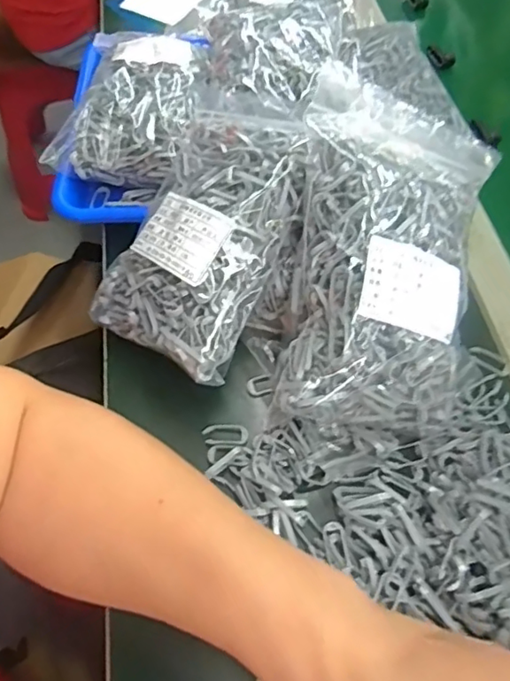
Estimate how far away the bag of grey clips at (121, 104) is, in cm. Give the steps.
Edge pixels: (152, 35), (102, 182)
True span ≈ 14.4 cm
Apparent span = √((152 - 102)² + (182 - 35)²) = 155 px
Focal length ≈ 560 px
Distance from the camera = focal length · true span / apparent span = 560 · 14.4 / 155 = 52.0 cm
